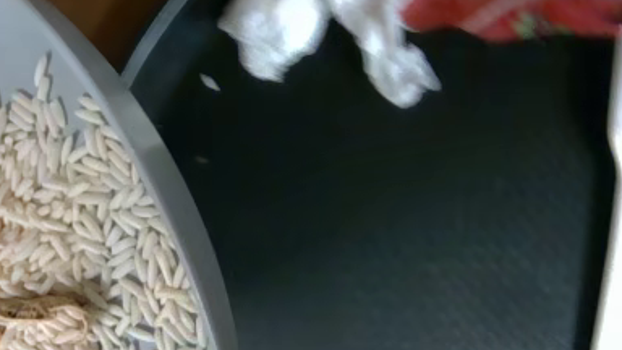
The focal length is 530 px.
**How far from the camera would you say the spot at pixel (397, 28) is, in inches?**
7.6

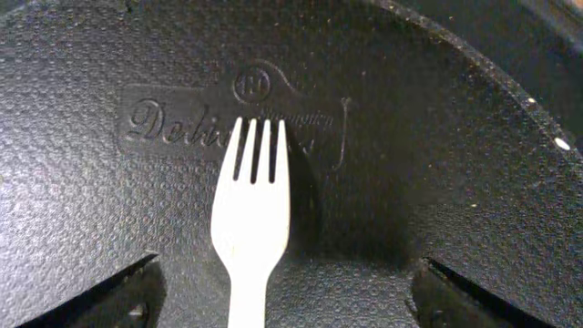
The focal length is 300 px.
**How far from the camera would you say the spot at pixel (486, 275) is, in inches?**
4.1

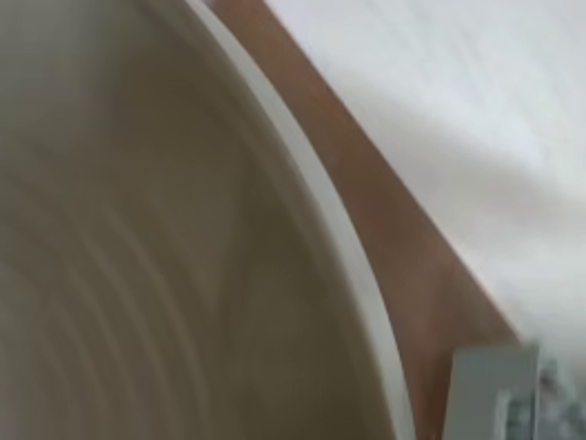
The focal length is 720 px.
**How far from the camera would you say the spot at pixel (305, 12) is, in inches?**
24.8

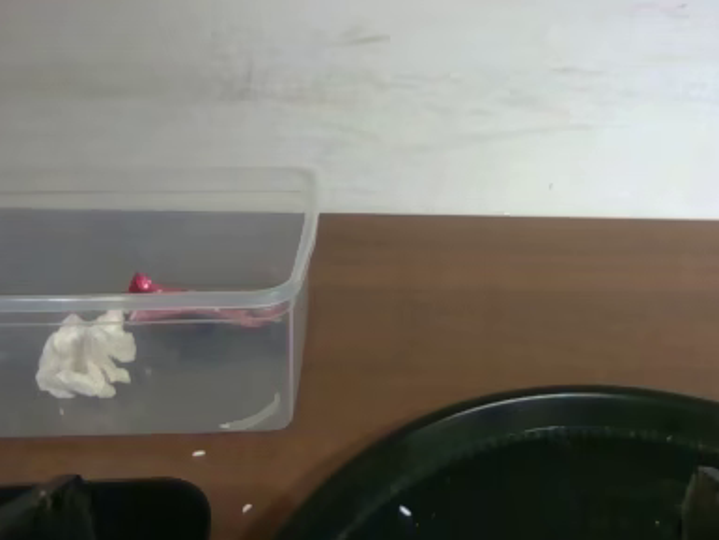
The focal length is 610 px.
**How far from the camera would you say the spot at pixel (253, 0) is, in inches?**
21.4

